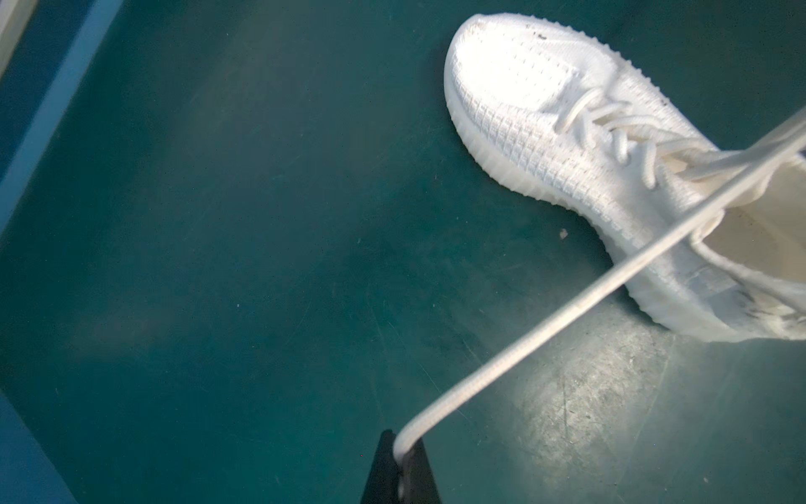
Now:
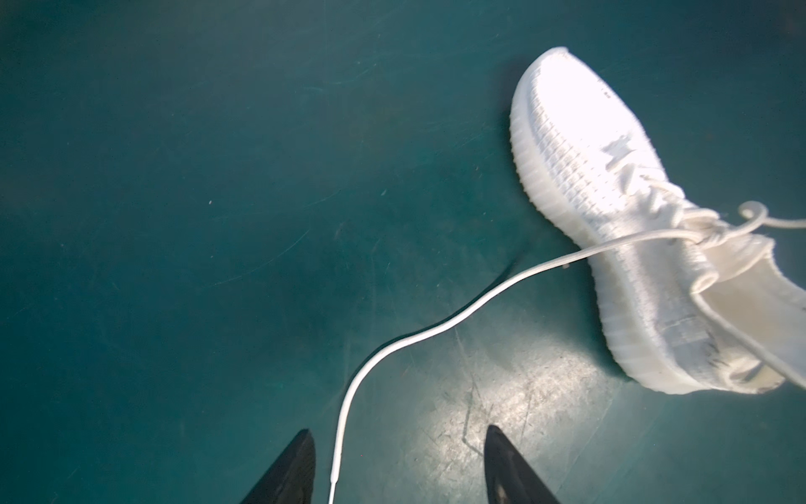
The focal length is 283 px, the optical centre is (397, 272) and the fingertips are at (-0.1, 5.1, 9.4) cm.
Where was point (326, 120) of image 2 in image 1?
[294, 198]
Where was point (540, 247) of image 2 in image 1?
[528, 226]
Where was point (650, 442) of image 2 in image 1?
[735, 396]
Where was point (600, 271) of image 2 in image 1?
[599, 233]
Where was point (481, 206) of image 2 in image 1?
[452, 212]
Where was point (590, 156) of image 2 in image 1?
[533, 125]
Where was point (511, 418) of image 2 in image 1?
[549, 410]
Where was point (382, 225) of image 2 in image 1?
[367, 270]
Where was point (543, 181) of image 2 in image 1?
[501, 163]
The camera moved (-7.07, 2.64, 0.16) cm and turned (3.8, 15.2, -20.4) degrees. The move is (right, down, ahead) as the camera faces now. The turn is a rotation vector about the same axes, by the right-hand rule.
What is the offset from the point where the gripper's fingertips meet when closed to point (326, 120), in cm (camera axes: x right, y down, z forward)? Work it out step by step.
Match in image 1: (294, 198)
Lens distortion: small
Corrected for the turn = (294, 198) rotated by (-3.8, -15.2, 20.4) degrees = (237, 161)
Parallax in x = 237 − 326 = -89 px
Pixels from centre = 237 − 397 = -160 px
Depth = (focal length × move right − pixels from centre × move ahead) ÷ parallax = (283 × (-7.07) − (-160) × 0.16) ÷ (-89) = (-2000.81 − (-25.6)) ÷ (-89) = -1975.21 ÷ (-89) = 22.2 cm
Right of the camera ≈ -5.6 cm
Down from the camera ≈ -11.2 cm
Offset = (right, down, depth) − fingertips = (-5.6, -11.2, 22.2) − (-0.1, 5.1, 9.4) = (-5.5, -16.3, 12.8) cm
Between the fingers? no
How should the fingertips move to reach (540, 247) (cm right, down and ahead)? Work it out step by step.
Match in image 1: (528, 226)
Lens distortion: small
Corrected for the turn = (528, 226) rotated by (-3.8, -15.2, 20.4) degrees = (450, 279)
Parallax in x = 450 − 540 = -90 px
Pixels from centre = 450 − 397 = 53 px
Depth = (focal length × move right − pixels from centre × move ahead) ÷ parallax = (283 × (-7.07) − 53 × 0.16) ÷ (-90) = (-2000.81 − 8.48) ÷ (-90) = -2009.29 ÷ (-90) = 22.3 cm
Right of the camera = (x − centre x) × depth ÷ focal length = (540 − 397) × 22.3 ÷ 283 = 11.3 cm
Down from the camera = (y − centre y) × depth ÷ focal length = (247 − 272) × 22.3 ÷ 283 = -2.0 cm
Offset = (right, down, depth) − fingertips = (11.3, -2.0, 22.3) − (-0.1, 5.1, 9.4) = (11.4, -7.1, 12.9) cm
Between the fingers? no
